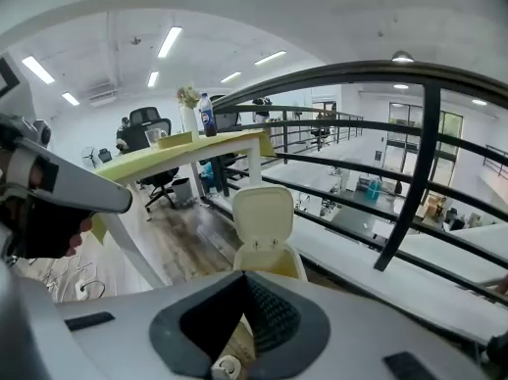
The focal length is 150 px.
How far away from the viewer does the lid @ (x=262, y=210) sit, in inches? approx. 17.3 in
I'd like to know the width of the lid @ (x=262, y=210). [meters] approx. 0.180 m
